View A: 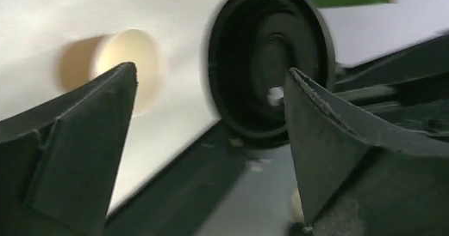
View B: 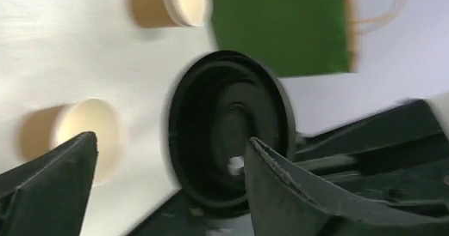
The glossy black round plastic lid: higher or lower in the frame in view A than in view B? higher
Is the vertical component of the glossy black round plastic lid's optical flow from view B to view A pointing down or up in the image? up
